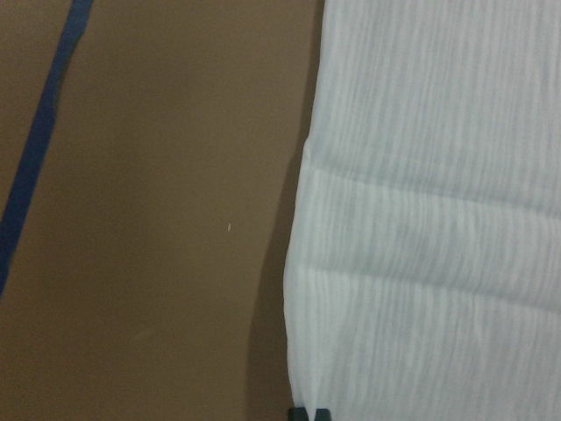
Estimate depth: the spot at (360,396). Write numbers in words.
seventeen centimetres

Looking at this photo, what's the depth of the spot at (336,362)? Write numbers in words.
seventeen centimetres

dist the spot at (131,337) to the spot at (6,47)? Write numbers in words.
fourteen centimetres

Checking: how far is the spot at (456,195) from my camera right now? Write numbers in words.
eighteen centimetres

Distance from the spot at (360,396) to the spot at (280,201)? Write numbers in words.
nine centimetres

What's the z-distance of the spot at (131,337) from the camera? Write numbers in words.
seventeen centimetres

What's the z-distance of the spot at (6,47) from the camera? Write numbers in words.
eighteen centimetres

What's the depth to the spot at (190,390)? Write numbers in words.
seventeen centimetres

